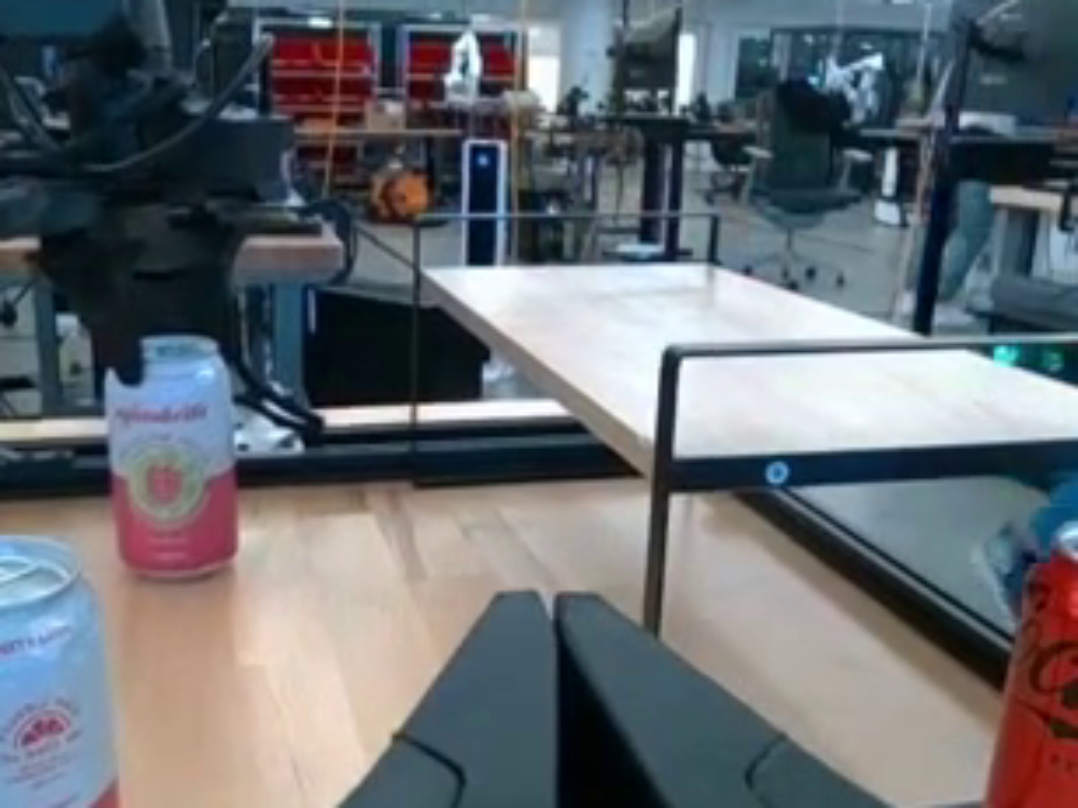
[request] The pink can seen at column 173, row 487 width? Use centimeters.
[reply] Roughly 6.0 centimeters.
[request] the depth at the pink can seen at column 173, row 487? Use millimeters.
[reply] Around 586 millimeters.
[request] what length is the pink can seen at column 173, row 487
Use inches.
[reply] Roughly 5.0 inches.
